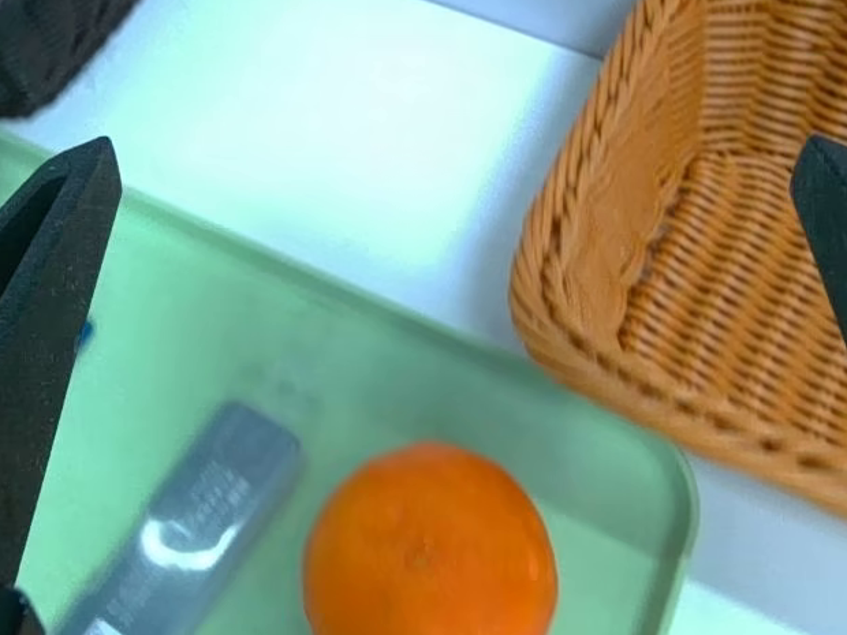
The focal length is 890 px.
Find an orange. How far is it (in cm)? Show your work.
Pixel: (426, 561)
Endpoints: (305, 557), (552, 557)
Size in the image = 552 - 305 = 247 px
Actual size ~ 6.7 cm
Depth = focal length * actual size / size in the image = 890 * 6.7 / 247 = 24.1 cm
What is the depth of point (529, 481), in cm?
31.4
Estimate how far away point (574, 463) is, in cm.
31.7
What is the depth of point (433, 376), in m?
0.338
